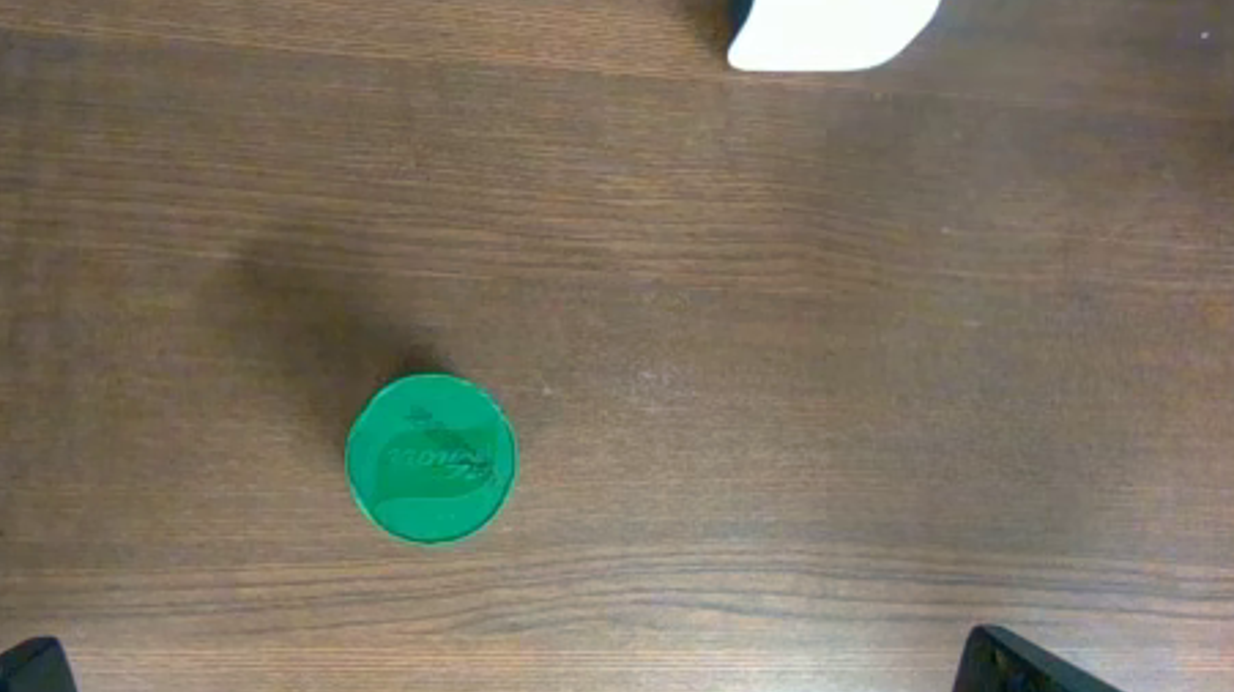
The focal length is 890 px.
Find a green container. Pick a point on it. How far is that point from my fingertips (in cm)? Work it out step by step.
Where the fingertips would meet: at (514, 682), depth ≈ 9.5 cm
Green container: at (430, 458), depth ≈ 34.0 cm
Forward = object depth - fingertip depth = 34.0 - 9.5 = 24.5 cm
Right of the fingertips ≈ -3.4 cm
Down from the fingertips ≈ 0.1 cm
Total distance = √(forward² + right² + down²) = √(24.5² + (-3.4)² + 0.1²) = 24.7 cm
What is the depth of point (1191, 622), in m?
0.48
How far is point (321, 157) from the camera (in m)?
0.42
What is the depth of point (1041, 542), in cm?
46.7
